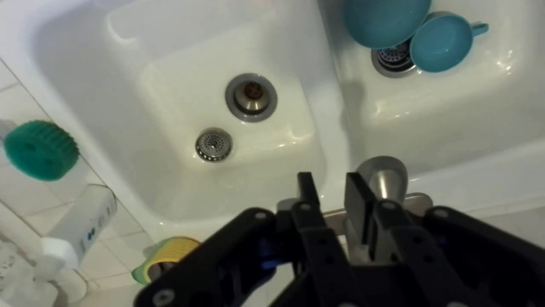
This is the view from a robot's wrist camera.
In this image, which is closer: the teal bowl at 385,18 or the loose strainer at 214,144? teal bowl
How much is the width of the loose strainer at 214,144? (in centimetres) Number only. 8.0
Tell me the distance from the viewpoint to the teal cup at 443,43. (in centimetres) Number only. 57.4
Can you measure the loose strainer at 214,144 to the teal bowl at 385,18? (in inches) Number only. 17.2
